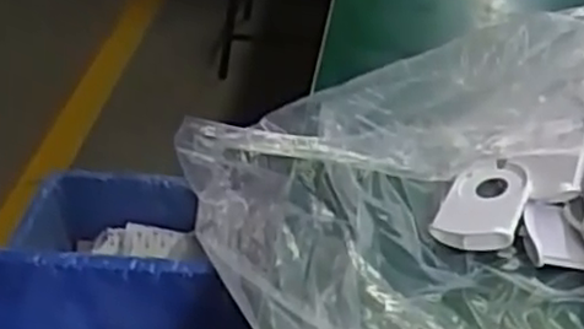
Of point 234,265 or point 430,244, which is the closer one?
point 234,265

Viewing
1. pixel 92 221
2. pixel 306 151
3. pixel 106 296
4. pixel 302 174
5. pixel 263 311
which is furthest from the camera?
pixel 92 221

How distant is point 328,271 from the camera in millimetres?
540

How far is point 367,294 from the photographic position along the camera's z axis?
0.50 m

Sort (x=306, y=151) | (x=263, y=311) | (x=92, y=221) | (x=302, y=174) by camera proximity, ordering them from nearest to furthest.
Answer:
(x=263, y=311) < (x=306, y=151) < (x=302, y=174) < (x=92, y=221)

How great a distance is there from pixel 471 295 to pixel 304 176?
0.15 meters

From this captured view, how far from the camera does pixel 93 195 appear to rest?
1542 millimetres

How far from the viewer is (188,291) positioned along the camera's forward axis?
3.151 ft

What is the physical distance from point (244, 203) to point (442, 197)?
15.0cm

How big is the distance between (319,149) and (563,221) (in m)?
0.18

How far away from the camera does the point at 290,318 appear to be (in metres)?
0.49

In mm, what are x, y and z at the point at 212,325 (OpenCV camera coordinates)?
(-91, 186, 964)

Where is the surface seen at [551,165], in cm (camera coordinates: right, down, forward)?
(18.3, 0.0, 58.0)

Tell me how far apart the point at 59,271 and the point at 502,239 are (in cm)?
59.2

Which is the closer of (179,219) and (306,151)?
(306,151)

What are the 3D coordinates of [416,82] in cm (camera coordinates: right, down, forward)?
(8.9, -5.8, 59.1)

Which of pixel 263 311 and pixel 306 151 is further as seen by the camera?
pixel 306 151

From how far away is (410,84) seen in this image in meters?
0.59

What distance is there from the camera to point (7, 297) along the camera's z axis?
38.79 inches

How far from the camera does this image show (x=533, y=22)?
0.53 m

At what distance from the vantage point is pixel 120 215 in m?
1.55

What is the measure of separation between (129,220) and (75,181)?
0.391 ft

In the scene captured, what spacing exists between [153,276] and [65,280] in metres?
0.10
